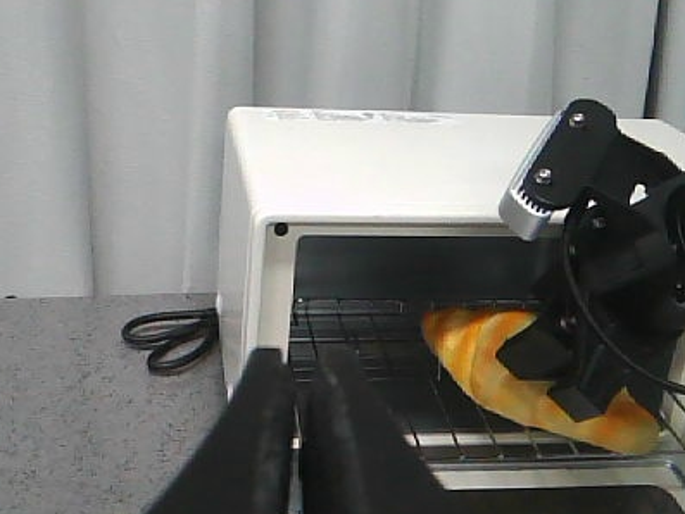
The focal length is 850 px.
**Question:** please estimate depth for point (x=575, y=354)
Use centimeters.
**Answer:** ~43.3 cm

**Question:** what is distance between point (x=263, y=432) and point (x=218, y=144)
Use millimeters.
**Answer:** ~637 mm

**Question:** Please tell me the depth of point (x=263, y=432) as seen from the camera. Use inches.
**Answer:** ~3.5 in

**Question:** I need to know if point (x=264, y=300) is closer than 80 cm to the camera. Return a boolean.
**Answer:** true

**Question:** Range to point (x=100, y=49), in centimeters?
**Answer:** ~66.5 cm

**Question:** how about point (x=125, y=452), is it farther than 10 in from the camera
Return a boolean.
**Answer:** true

